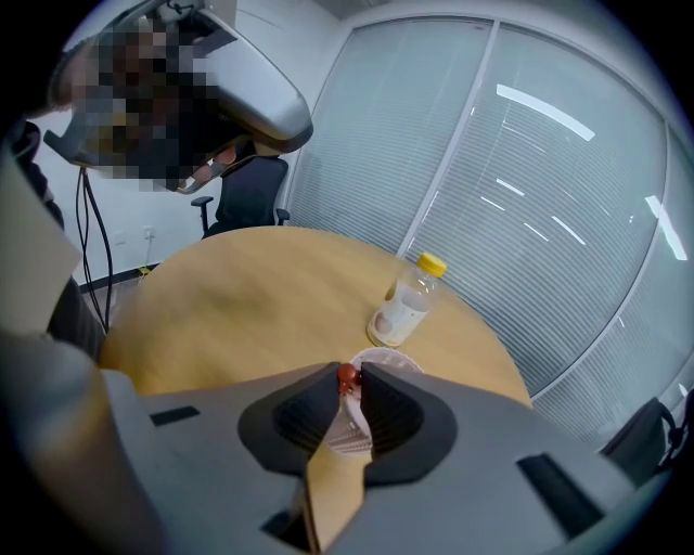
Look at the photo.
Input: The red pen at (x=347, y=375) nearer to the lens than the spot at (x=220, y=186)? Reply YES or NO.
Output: YES
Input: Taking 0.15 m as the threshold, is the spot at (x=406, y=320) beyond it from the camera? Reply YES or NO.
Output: YES
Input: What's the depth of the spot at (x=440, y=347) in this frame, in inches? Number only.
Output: 13.1
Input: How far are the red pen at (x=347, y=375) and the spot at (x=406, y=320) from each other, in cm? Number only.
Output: 15.9
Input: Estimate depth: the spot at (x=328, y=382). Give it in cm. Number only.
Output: 8.7
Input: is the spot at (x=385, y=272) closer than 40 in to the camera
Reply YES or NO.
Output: YES
